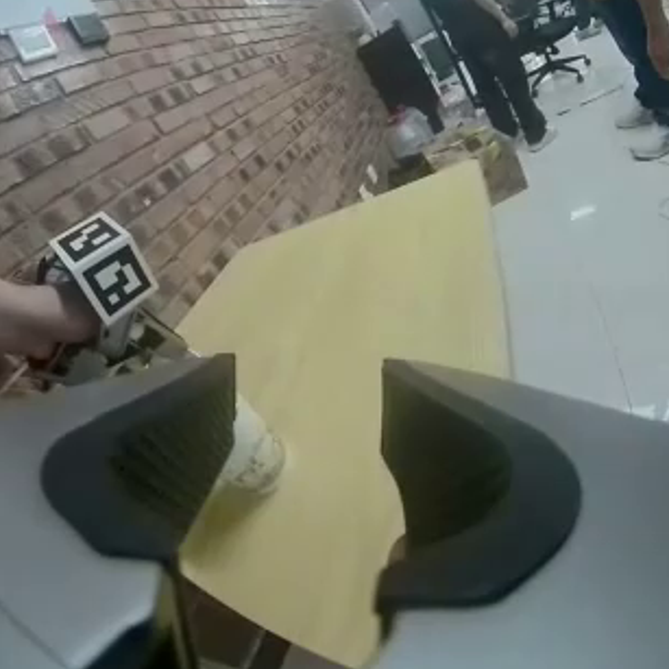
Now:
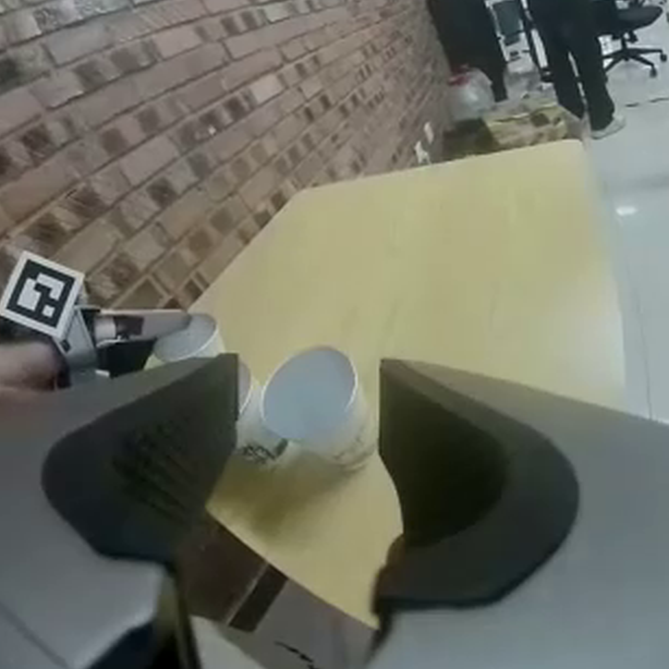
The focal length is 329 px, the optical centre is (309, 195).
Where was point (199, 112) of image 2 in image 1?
[133, 186]
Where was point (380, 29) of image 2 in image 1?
[310, 85]
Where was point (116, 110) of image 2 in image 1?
[55, 192]
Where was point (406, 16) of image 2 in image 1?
[337, 68]
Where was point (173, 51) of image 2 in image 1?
[105, 132]
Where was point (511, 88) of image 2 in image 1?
[446, 119]
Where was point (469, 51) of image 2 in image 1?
[402, 91]
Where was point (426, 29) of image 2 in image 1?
[358, 77]
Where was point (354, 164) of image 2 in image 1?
[295, 215]
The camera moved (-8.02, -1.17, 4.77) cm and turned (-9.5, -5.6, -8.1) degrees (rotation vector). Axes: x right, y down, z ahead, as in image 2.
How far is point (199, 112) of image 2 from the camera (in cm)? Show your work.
Same point in image 1: (133, 186)
Lens distortion: too large to triangulate
Estimated depth ~ 65.1 cm
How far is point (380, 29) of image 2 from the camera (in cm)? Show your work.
Same point in image 1: (310, 85)
Lens distortion: too large to triangulate
Estimated depth ~ 143.3 cm
